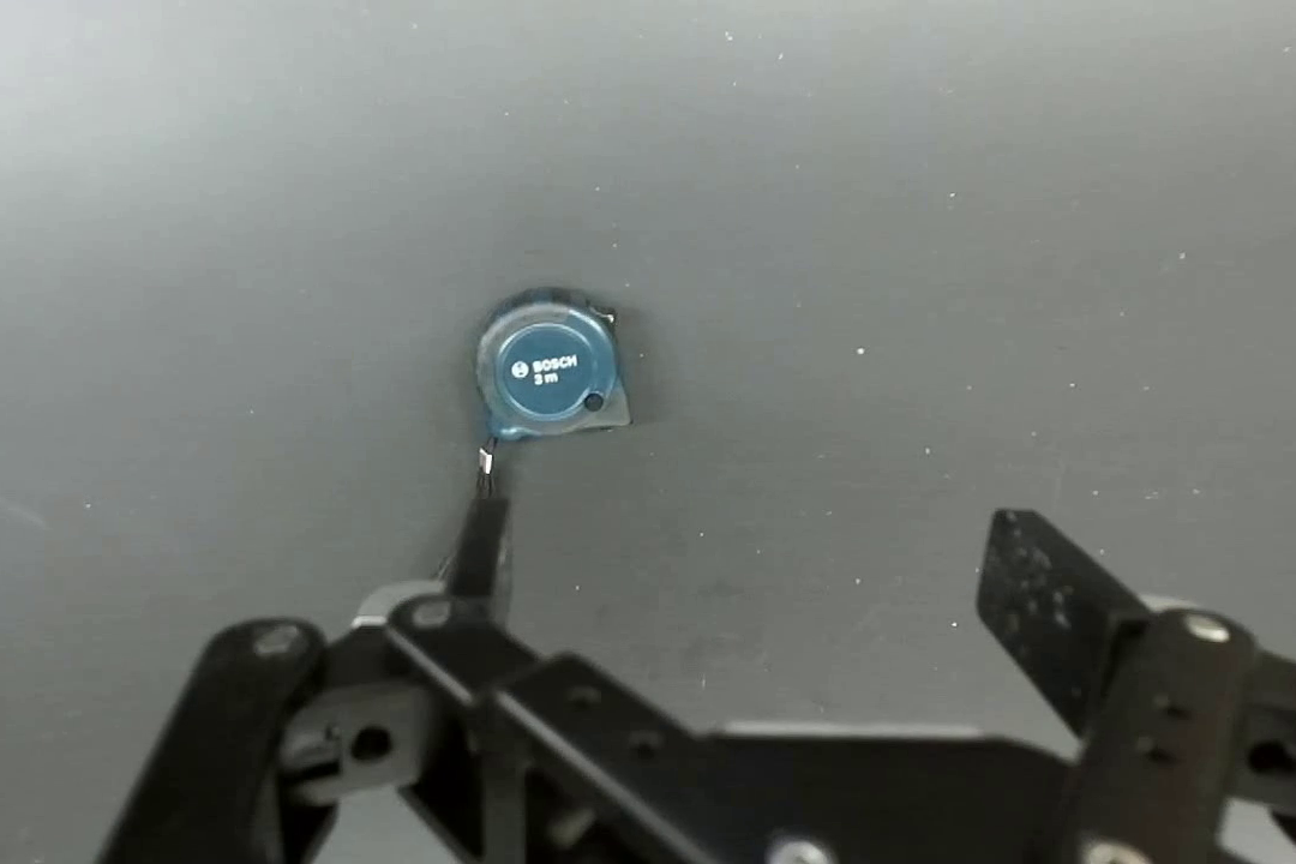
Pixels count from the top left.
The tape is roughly six centimetres across.
